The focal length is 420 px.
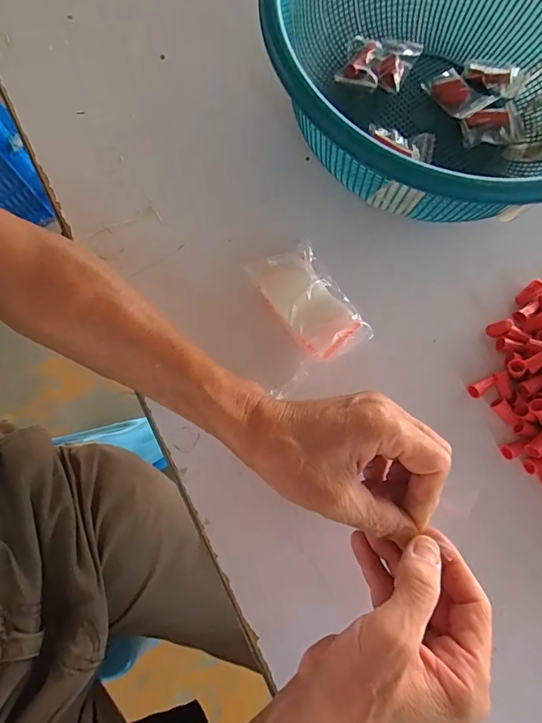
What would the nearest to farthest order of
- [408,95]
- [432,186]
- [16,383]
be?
[432,186]
[408,95]
[16,383]

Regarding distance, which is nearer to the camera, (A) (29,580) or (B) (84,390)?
(A) (29,580)

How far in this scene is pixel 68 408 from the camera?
1.041m

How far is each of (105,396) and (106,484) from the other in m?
0.714

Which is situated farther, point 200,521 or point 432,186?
point 200,521

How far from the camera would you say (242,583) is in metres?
0.300

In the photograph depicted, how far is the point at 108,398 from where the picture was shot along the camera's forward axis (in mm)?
1068

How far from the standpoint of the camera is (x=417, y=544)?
0.243 meters

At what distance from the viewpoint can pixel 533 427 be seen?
32.2 cm

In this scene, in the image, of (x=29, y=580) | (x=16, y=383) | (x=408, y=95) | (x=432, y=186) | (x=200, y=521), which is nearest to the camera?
(x=432, y=186)

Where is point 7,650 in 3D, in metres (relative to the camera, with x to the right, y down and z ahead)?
(-0.201, 0.221, 0.321)

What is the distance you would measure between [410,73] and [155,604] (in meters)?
0.561

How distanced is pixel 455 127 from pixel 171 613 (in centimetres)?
52.8

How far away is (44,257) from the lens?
276 millimetres

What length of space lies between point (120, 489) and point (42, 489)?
0.067 m

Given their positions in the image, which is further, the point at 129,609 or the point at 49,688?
the point at 129,609

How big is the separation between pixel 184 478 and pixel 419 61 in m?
0.433

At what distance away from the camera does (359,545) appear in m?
0.272

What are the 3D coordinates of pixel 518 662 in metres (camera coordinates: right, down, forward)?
(0.175, 0.213, 0.298)

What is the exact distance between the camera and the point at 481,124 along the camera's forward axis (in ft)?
1.247

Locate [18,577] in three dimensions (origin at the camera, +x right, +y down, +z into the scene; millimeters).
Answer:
(-203, 174, 337)

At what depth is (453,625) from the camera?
9.02 inches

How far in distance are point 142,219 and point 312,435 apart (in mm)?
241
